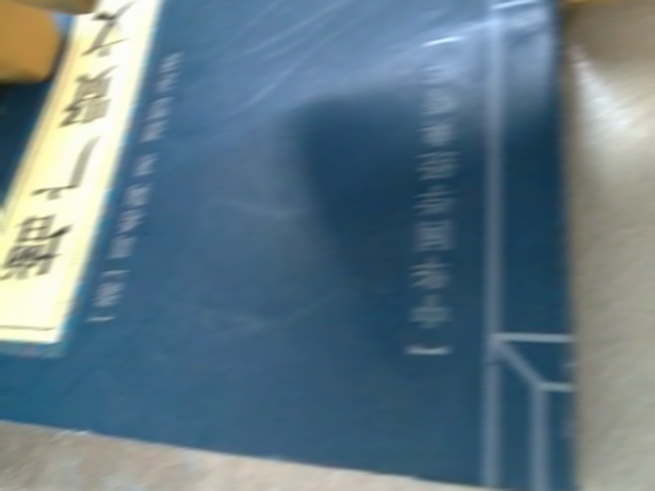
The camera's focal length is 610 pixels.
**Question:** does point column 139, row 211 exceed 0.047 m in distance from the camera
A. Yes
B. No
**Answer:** A. Yes

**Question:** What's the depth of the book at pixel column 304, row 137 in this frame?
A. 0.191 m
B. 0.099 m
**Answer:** B. 0.099 m

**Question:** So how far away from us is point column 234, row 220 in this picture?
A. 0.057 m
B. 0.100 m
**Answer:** B. 0.100 m

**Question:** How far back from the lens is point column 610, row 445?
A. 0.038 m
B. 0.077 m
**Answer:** B. 0.077 m

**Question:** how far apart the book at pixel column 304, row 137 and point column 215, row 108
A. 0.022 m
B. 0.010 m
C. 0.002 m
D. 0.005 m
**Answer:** A. 0.022 m

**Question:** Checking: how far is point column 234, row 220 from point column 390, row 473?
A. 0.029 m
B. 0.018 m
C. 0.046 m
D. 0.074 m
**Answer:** C. 0.046 m

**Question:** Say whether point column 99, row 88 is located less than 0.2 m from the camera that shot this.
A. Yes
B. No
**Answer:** A. Yes

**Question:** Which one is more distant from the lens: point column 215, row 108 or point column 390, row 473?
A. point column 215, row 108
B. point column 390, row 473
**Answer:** A. point column 215, row 108

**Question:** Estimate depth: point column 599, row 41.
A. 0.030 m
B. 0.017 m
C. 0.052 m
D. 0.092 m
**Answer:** D. 0.092 m

